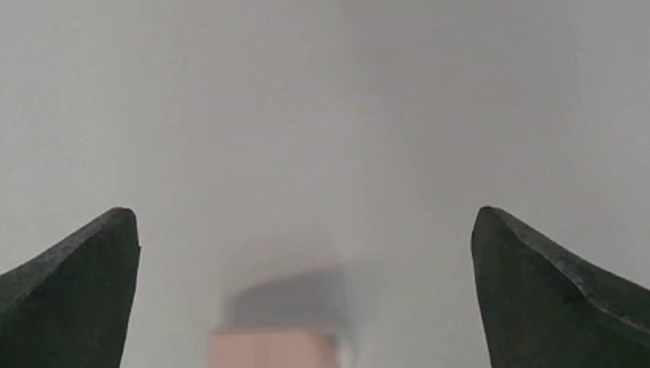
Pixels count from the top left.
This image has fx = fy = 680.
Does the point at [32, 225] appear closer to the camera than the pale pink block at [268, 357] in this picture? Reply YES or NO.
NO

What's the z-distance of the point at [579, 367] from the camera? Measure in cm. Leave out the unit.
9.5

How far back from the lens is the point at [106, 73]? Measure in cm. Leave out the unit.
38.3

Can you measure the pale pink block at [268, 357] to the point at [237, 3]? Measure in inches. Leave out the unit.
7.4

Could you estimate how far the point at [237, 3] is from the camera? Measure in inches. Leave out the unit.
14.4

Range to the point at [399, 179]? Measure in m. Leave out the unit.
0.317

